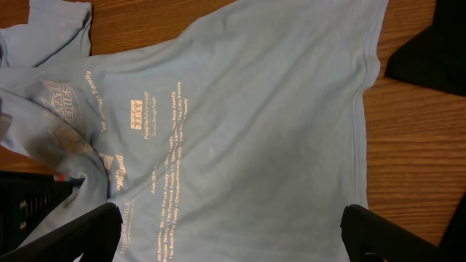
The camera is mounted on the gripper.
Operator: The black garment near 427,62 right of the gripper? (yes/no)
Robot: yes
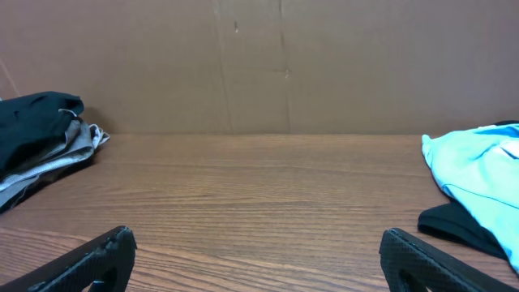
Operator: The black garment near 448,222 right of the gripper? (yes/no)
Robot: yes
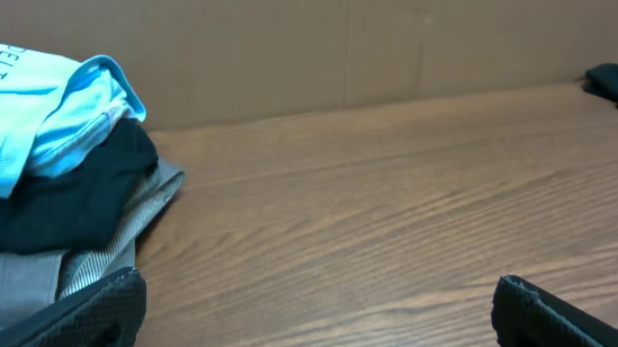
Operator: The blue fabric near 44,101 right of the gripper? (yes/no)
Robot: no
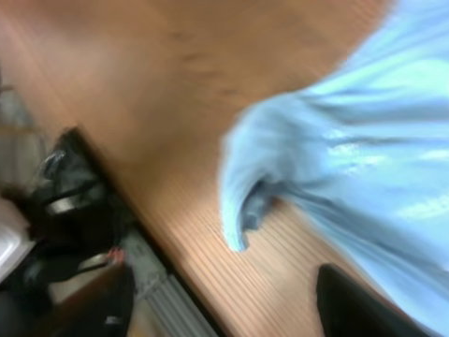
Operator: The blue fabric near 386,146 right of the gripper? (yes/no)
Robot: yes
